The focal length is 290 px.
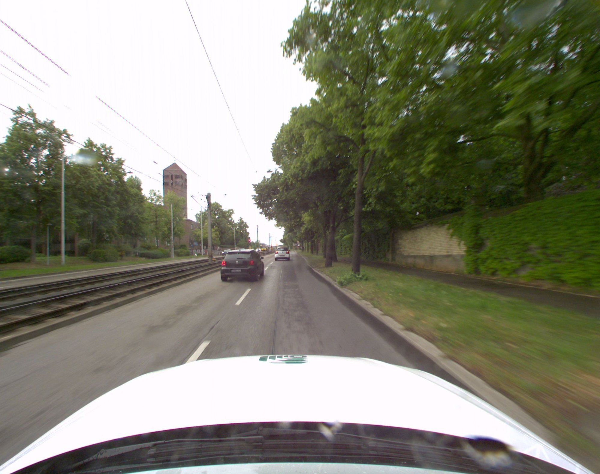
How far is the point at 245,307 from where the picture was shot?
23.4ft

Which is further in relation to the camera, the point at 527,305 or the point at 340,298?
the point at 340,298

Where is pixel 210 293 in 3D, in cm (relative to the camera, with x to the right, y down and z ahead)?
(-298, 185, 942)

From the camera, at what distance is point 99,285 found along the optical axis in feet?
38.3

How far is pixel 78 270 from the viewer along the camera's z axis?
24277 millimetres

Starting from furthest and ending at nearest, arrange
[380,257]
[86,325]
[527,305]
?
[380,257] > [527,305] > [86,325]

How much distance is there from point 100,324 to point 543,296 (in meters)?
10.2

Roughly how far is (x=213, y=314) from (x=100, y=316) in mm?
2504

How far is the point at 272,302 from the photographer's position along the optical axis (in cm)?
789

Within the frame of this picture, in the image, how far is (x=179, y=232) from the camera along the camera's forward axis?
6166 centimetres

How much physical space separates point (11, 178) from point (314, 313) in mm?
32198

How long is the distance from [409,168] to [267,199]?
15544 mm

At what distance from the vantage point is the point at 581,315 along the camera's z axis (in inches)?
221

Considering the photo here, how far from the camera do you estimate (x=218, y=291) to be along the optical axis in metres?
9.85

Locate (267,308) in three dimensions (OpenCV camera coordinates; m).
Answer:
(-0.84, 1.76, 7.20)

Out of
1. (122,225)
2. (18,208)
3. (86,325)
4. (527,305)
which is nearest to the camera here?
(86,325)

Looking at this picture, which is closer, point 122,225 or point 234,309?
point 234,309

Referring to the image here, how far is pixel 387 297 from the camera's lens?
24.1ft

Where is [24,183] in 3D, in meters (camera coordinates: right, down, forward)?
(-25.00, -4.82, 24.68)

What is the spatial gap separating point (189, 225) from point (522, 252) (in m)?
74.8

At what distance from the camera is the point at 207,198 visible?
30.2 meters

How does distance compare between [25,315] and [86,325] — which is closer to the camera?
[86,325]

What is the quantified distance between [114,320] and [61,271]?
23091 mm
